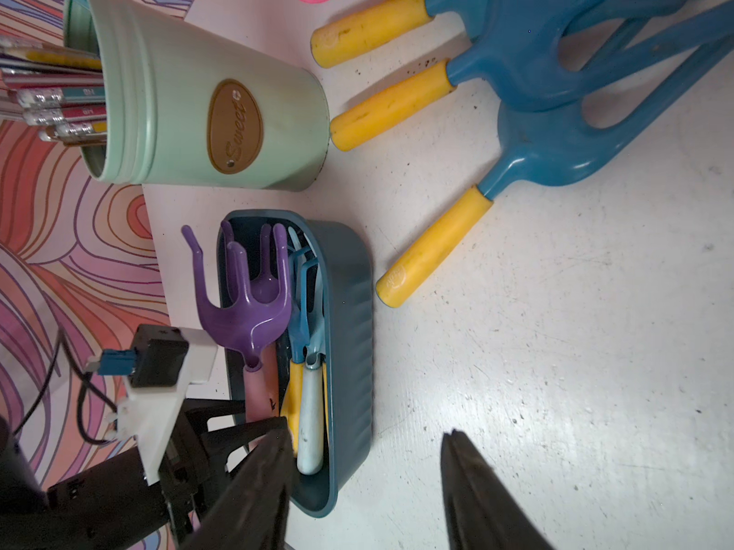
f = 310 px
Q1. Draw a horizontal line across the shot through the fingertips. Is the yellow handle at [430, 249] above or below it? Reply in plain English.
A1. In the shot, the yellow handle at [430, 249] is above the fingertips.

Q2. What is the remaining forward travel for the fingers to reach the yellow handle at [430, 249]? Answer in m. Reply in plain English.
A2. 0.131 m.

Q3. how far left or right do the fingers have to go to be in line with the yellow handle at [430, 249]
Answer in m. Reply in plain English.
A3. Roughly 0.037 m to the right for the yellow handle at [430, 249].

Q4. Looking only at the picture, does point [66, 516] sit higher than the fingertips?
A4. No.

